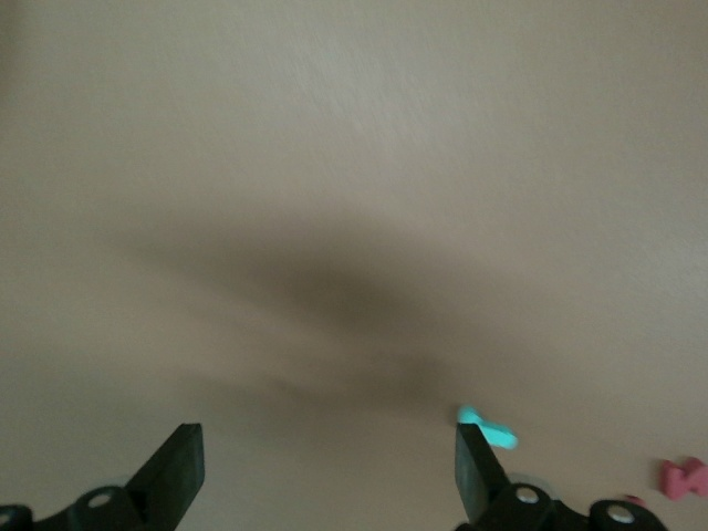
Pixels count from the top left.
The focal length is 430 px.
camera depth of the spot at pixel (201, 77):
0.203 m.
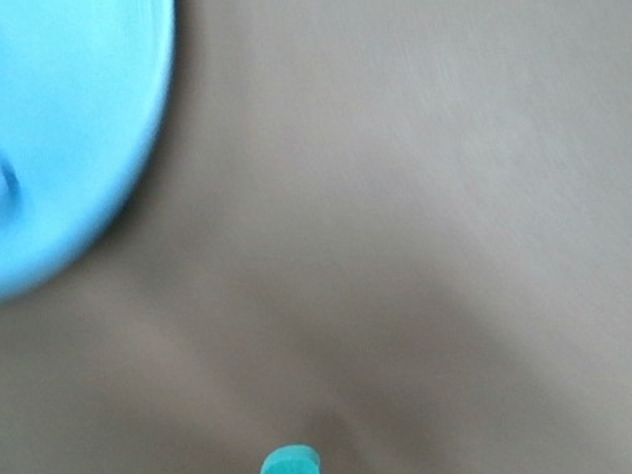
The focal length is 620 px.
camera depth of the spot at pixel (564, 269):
0.215 m.
